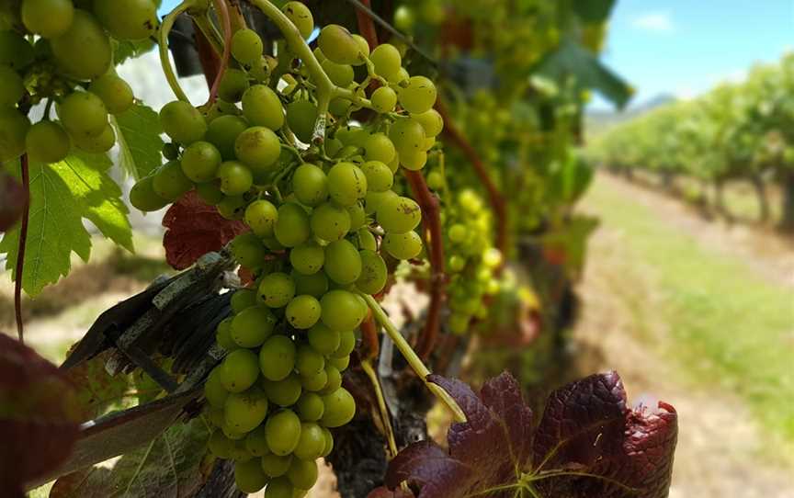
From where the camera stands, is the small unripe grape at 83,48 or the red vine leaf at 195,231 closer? the small unripe grape
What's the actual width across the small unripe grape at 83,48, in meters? 0.016 meters
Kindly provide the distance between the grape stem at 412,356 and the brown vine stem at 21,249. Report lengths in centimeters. 14.7 centimeters
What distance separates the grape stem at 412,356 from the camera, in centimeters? 38.9 centimeters
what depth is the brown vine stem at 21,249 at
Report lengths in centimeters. 36.5 centimeters
